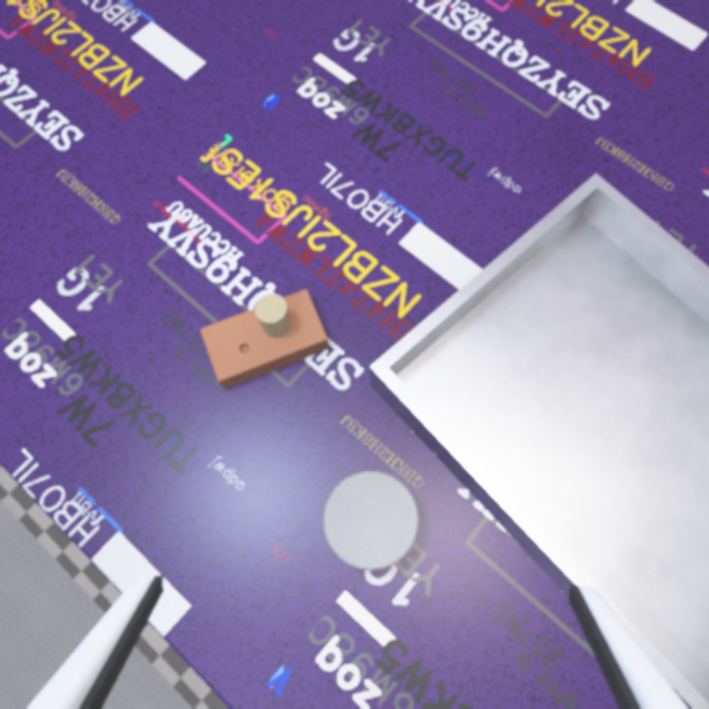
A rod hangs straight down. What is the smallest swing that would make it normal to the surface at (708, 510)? 0 deg
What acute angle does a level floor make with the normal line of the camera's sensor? 71 deg
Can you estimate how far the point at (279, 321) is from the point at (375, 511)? 11 cm
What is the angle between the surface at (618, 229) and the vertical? 0 deg
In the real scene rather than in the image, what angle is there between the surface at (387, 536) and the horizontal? 0 deg
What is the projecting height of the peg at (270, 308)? 2 cm
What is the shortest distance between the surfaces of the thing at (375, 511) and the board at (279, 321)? 8 cm
